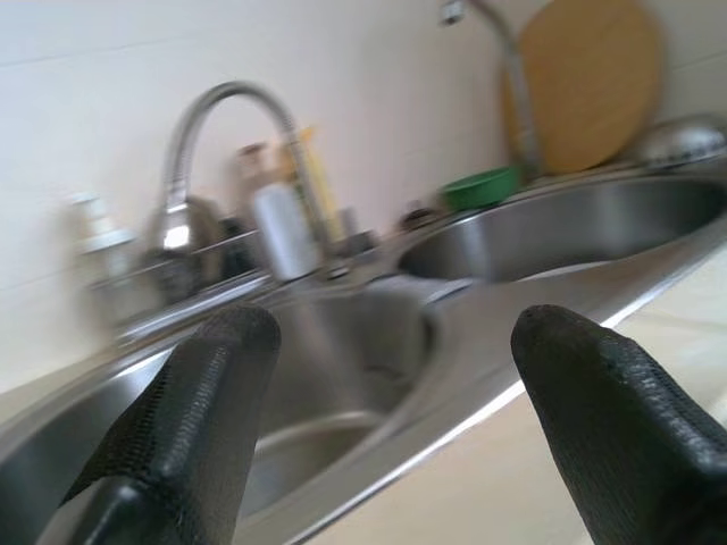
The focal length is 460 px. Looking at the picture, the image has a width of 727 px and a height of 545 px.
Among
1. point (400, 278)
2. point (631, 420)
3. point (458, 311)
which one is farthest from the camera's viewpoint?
point (400, 278)

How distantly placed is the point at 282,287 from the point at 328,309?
9.9 cm

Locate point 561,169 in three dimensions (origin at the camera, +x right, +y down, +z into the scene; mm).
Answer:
(338, -176, 794)

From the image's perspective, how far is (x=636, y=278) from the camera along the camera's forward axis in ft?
1.01

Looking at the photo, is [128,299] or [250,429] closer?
[250,429]

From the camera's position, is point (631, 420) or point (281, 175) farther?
point (281, 175)

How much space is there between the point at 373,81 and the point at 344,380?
0.49m

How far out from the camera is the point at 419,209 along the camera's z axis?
764mm

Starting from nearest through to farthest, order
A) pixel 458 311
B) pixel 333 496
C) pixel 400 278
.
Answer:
1. pixel 333 496
2. pixel 458 311
3. pixel 400 278

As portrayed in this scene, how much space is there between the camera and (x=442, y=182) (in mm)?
821

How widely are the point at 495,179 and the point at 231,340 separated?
2.331ft

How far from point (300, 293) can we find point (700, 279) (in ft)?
1.35

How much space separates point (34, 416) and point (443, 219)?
578 mm

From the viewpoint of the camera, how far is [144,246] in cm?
55.9

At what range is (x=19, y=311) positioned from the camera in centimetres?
52.7

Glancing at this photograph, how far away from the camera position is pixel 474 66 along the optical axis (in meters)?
0.84

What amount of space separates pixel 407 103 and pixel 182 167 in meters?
0.48

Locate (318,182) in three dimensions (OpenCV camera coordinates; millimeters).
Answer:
(-66, -128, 660)

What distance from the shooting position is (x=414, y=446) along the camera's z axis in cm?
20.7

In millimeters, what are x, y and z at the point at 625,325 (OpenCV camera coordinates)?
(143, 29, 253)

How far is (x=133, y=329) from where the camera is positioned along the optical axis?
530mm

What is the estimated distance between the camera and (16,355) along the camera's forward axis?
529 millimetres

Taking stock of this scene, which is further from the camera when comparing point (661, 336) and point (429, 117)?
point (429, 117)
